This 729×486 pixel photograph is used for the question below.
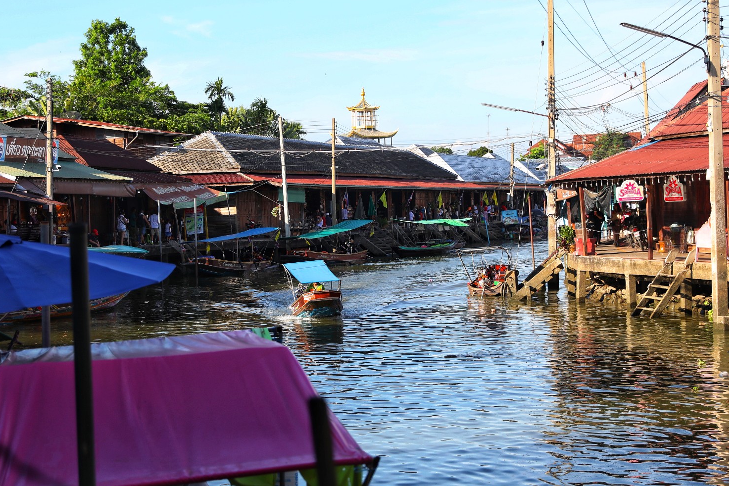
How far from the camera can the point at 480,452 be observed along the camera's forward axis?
10960 millimetres

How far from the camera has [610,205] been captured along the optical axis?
1260 inches

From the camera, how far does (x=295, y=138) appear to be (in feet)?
191

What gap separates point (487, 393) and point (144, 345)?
9121mm

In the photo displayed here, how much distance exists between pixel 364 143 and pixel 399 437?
4697 centimetres

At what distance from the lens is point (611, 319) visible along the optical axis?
72.5ft

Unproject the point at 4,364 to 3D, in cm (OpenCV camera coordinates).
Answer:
(-252, 85, 552)

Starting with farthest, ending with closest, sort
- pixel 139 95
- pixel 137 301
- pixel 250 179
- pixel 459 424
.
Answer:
pixel 139 95 > pixel 250 179 > pixel 137 301 > pixel 459 424

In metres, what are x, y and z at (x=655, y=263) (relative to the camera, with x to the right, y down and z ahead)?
(7.70, 0.53, 21.69)

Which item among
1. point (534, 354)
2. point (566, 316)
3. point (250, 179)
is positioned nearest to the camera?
point (534, 354)

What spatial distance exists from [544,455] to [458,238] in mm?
38299

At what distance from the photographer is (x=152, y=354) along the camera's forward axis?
230 inches

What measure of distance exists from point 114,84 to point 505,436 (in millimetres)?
43102

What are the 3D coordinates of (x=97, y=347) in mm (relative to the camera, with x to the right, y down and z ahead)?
(-2077, 815, 6175)

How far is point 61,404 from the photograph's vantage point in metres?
5.20

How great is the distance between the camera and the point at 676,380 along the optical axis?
1481 centimetres

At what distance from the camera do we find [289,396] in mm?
5410

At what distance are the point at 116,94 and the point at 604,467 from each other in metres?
42.9

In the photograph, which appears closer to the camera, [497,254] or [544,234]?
[497,254]

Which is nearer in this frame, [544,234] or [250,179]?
[250,179]

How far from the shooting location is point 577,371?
52.7 feet

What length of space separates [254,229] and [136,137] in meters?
10.4

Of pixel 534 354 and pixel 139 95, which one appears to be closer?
pixel 534 354
